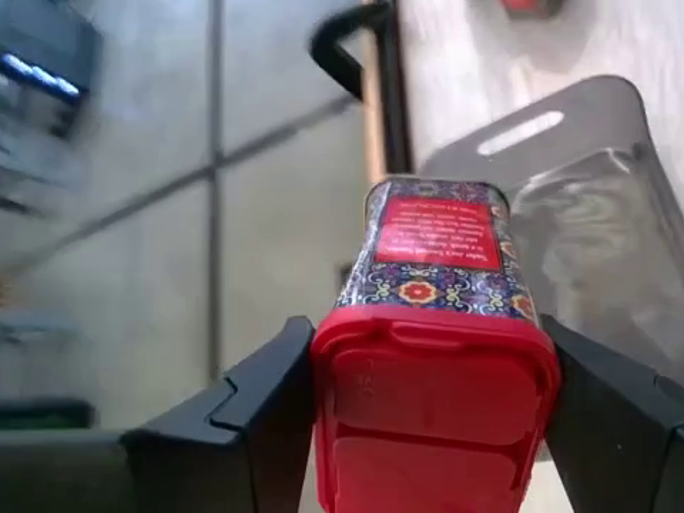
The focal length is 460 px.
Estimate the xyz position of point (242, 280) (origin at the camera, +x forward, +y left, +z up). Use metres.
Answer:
(1.886, 0.392, -0.095)

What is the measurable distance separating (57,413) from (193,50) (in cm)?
202.1

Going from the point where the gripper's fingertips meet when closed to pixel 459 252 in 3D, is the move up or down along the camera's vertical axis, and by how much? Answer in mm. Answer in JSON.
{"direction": "up", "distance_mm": 21}

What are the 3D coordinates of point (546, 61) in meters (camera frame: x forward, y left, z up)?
(0.359, -0.164, 0.156)

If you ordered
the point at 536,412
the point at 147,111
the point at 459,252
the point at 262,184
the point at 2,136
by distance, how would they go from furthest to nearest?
the point at 2,136, the point at 147,111, the point at 262,184, the point at 459,252, the point at 536,412

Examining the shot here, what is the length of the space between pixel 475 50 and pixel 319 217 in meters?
1.305

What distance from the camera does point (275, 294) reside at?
175.4cm

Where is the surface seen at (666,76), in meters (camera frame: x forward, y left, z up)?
(0.302, -0.225, 0.125)

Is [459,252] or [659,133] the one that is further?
[659,133]

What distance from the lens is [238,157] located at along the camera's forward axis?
208.4 cm

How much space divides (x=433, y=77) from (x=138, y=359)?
86.10 inches

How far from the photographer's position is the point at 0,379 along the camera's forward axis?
121.44 inches

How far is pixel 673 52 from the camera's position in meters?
0.302

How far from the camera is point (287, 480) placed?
77 mm

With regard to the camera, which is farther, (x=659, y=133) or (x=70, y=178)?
(x=70, y=178)

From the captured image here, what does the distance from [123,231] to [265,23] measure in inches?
52.33

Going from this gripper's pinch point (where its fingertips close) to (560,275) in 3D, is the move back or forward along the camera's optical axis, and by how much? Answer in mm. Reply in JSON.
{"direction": "forward", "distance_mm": 209}

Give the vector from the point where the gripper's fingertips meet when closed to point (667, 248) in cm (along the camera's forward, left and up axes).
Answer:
(17.3, -19.2, 2.5)

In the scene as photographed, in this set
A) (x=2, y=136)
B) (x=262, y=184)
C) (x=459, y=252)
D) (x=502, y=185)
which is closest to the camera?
(x=459, y=252)

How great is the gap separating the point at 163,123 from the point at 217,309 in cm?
123.2

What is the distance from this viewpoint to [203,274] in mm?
2066

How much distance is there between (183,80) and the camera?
256.2 cm

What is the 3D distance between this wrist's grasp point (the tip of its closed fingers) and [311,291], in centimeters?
154.3

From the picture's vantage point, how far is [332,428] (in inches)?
3.58

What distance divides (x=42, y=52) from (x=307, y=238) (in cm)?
258.1

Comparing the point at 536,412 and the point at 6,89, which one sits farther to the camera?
the point at 6,89

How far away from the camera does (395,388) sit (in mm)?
84
